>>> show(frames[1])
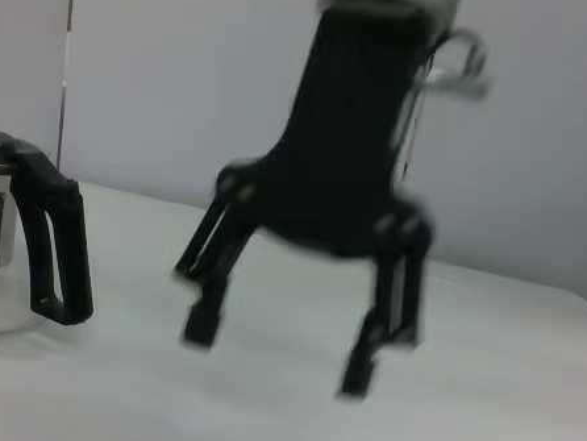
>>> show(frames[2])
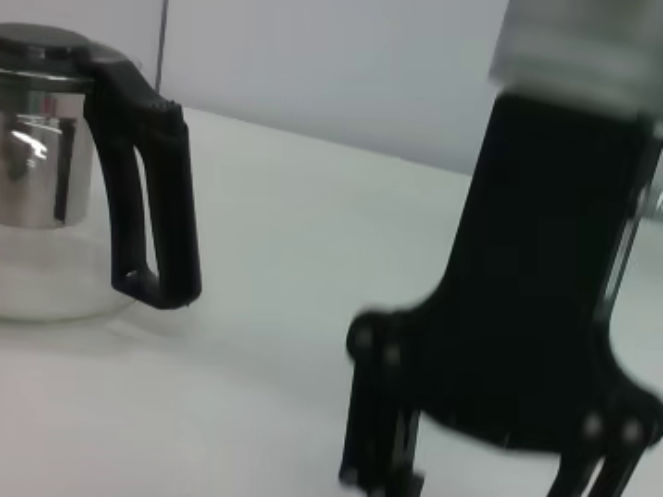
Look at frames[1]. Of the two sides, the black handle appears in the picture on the left.
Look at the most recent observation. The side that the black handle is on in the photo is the left.
